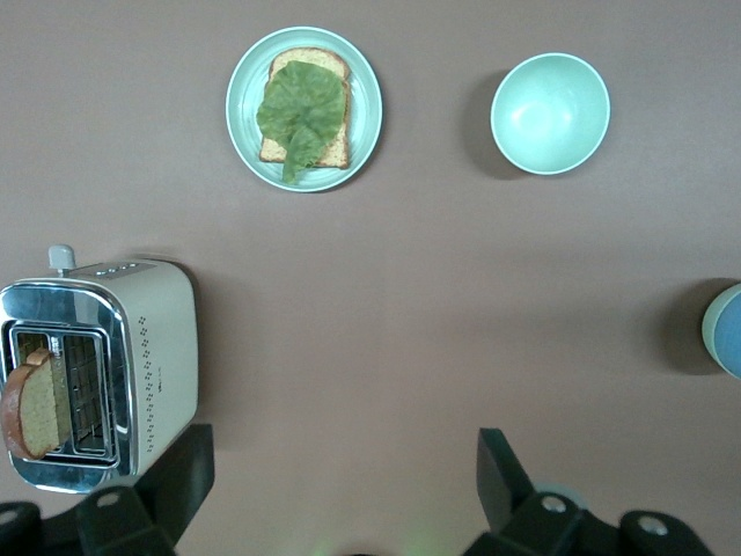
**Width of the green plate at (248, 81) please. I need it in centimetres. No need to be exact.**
That'd be about 20 centimeters.

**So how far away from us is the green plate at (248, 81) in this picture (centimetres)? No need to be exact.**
The green plate at (248, 81) sits about 57 centimeters away.

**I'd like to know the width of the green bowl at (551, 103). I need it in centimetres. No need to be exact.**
Just about 13 centimeters.

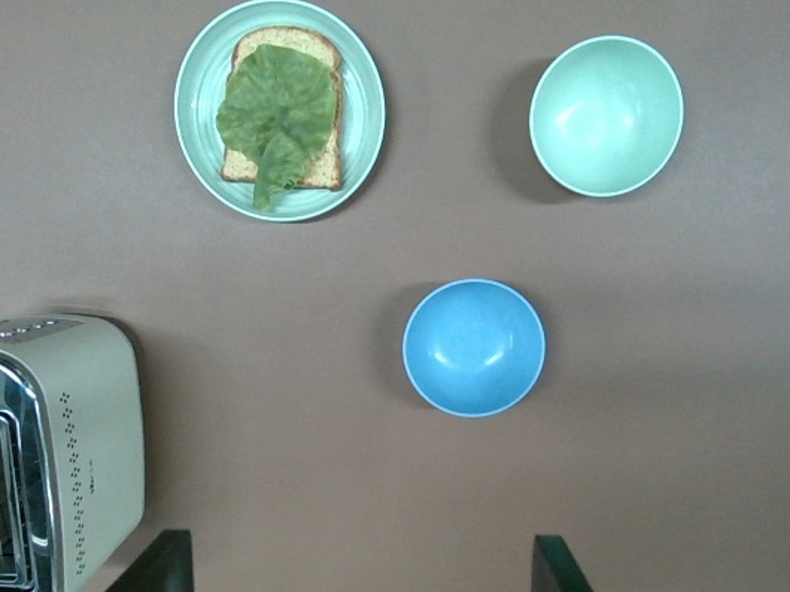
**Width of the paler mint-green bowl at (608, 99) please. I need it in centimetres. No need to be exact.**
That'd be about 14 centimeters.

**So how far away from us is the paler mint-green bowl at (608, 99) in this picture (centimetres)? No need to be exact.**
The paler mint-green bowl at (608, 99) sits about 54 centimeters away.

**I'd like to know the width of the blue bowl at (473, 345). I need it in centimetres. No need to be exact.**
Just about 14 centimeters.

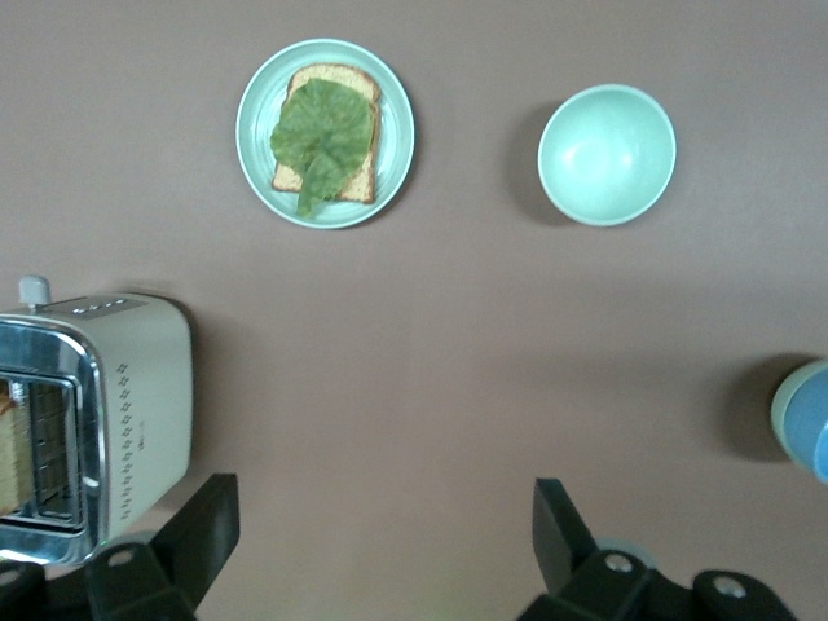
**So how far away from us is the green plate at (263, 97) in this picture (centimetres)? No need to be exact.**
The green plate at (263, 97) sits about 56 centimeters away.

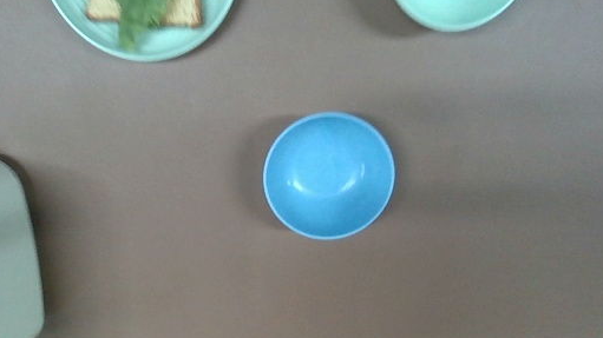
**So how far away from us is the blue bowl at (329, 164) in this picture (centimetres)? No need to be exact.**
The blue bowl at (329, 164) sits about 52 centimeters away.

